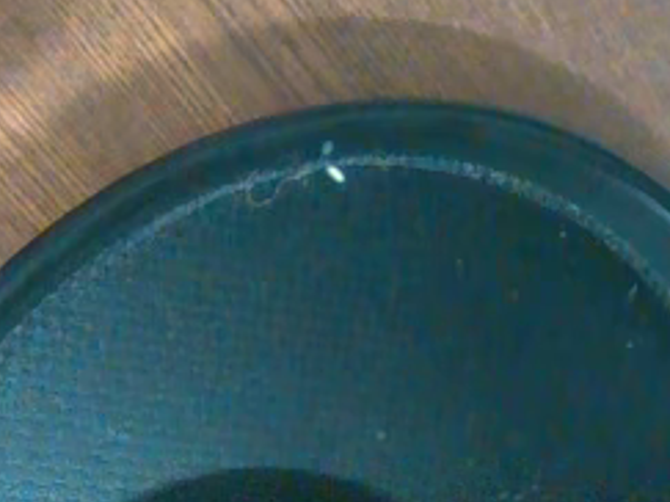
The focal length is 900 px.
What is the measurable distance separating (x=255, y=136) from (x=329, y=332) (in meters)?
0.07

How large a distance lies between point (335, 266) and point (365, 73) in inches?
2.37

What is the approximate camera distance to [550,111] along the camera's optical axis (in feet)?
1.04

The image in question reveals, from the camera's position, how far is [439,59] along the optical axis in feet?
0.97

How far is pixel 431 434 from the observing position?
30.4 centimetres

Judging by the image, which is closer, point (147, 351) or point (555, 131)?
point (147, 351)

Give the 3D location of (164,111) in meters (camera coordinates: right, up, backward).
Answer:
(-0.050, 0.040, -0.259)

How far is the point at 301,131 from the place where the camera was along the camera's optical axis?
0.26 metres

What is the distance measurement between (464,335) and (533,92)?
0.08m

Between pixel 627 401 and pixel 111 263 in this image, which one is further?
pixel 627 401

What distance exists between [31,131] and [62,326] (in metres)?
0.06

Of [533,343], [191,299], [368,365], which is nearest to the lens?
[191,299]

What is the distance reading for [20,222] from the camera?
0.24 m

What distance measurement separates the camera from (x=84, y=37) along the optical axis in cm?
24.8

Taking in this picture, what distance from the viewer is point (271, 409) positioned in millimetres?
279

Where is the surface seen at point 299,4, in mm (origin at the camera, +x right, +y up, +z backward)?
(-12, 73, -275)

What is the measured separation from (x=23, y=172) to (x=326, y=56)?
0.10m

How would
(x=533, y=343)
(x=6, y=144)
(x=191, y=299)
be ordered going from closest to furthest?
1. (x=6, y=144)
2. (x=191, y=299)
3. (x=533, y=343)

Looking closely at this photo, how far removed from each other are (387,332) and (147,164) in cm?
9.5

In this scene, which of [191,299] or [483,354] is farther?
[483,354]

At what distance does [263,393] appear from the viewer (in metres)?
0.28

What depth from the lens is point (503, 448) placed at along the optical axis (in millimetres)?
317

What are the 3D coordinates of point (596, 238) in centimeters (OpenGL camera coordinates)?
(8.9, 0.3, -32.3)
